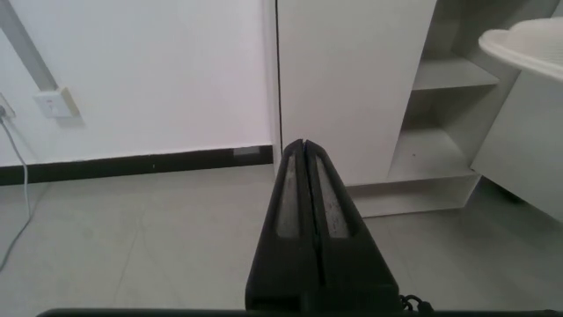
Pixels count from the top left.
The spot at pixel x=201, y=94 is how far from the camera? Tell me briefly.
I'd say 63.9 cm.

For this photo, is the spot at pixel x=335, y=62 or the spot at pixel x=477, y=235 closer to the camera? Tell me briefly.
The spot at pixel x=335, y=62 is closest.

Depth of the spot at pixel x=80, y=176 from the viewer? Tell me briefly.
The camera is 72.4 cm from the spot at pixel x=80, y=176.

Depth of the spot at pixel x=89, y=77 from the viewer? Tell me briefly.
59.6 cm.

